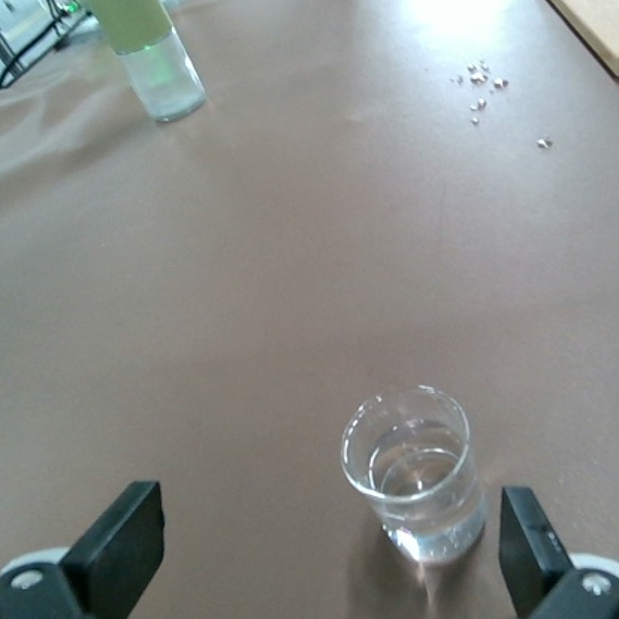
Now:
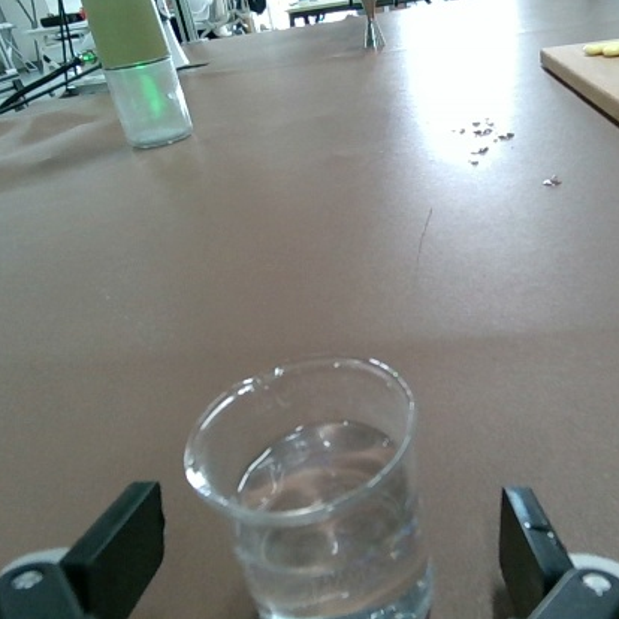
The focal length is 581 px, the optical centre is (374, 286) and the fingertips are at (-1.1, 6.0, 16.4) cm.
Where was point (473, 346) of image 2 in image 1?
[493, 323]
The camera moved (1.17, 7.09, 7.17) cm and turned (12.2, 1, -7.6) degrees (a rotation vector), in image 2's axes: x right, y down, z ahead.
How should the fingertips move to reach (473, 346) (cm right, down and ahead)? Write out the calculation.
Same point in image 1: (493, 323)
Lens distortion: small
Corrected for the turn = (493, 323) rotated by (-12.2, -1, 7.6) degrees = (472, 466)
Parallax in y = 466 - 346 = 120 px
Pixels from centre = 466 - 286 = 180 px
Depth = (focal length * move down - pixels from centre * move ahead) / parallax = (581 * 7.09 - 180 * 7.17) / 120 = (4119.29 - 1290.6) / 120 = 2828.69 / 120 = 23.6 cm
Right of the camera = (x - centre x) * depth / focal length = (473 - 374) * 23.6 / 581 = 4.0 cm
Down from the camera = (y - centre y) * depth / focal length = (346 - 286) * 23.6 / 581 = 2.4 cm
Offset = (right, down, depth) - fingertips = (4.0, 2.4, 23.6) - (-1.1, 6.0, 16.4) = (5.1, -3.6, 7.2) cm
Between the fingers? no
